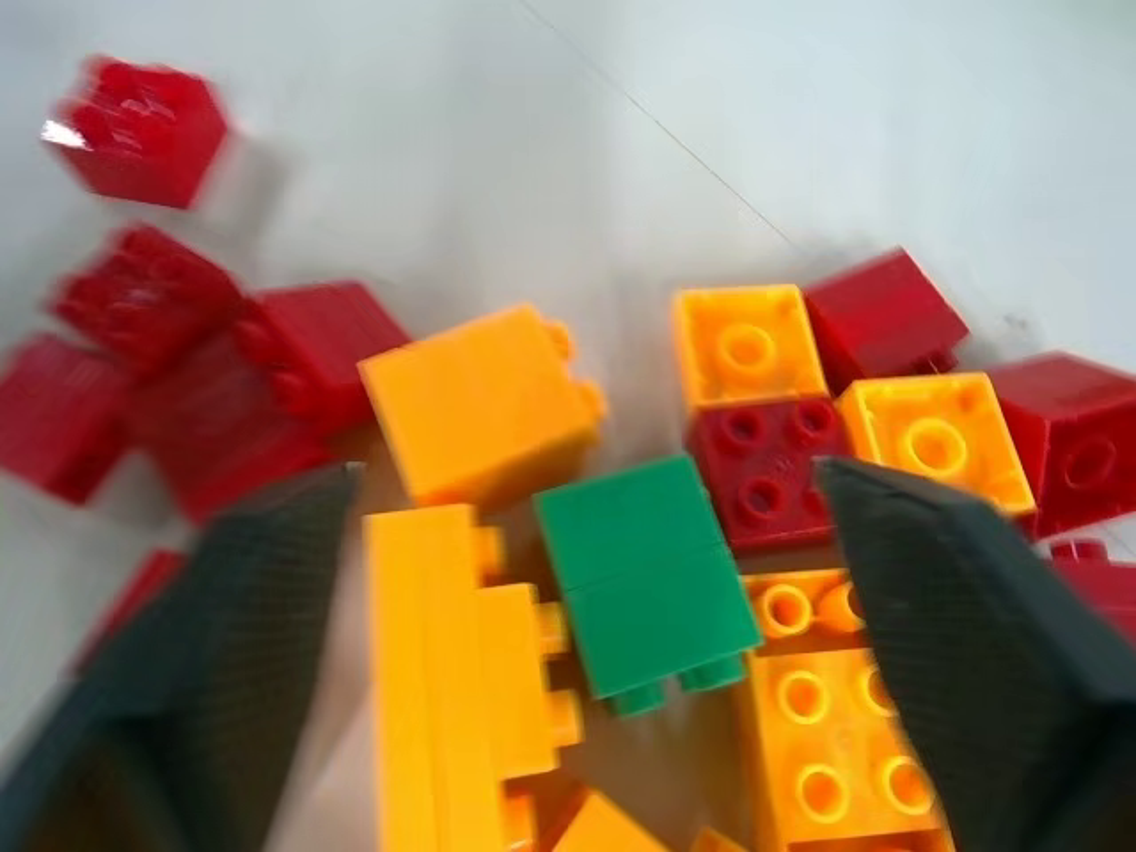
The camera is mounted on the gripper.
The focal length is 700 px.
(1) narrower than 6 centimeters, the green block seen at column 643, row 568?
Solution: yep
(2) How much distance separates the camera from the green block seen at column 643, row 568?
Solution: 0.123 meters
